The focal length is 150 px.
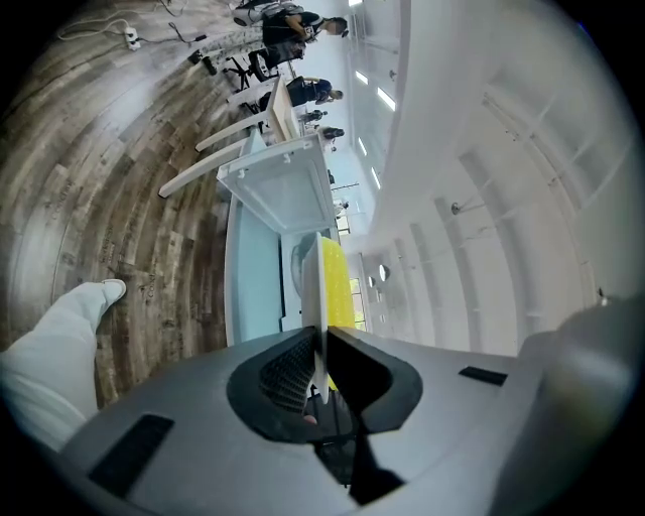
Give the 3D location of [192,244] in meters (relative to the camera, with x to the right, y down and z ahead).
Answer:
(-0.922, -0.078, 0.904)

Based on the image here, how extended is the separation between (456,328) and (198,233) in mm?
5187

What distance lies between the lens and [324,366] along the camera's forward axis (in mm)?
98

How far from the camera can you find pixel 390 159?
2.315 metres

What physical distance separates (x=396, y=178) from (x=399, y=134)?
105.8 cm

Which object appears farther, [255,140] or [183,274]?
[183,274]

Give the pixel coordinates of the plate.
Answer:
(314, 293)

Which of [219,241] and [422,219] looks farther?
[422,219]

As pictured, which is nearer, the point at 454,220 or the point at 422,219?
the point at 454,220

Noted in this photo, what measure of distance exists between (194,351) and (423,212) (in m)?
5.402

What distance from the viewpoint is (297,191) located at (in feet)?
1.251

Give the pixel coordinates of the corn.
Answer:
(338, 291)

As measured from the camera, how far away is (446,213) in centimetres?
303.0

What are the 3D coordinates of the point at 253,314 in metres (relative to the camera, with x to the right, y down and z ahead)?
(-0.184, 0.162, 0.377)

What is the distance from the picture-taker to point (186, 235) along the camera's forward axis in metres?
0.856

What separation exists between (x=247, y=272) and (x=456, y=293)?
4.474 meters

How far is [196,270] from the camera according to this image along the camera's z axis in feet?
2.969

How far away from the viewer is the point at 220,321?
102.4cm

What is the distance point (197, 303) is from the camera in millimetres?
861
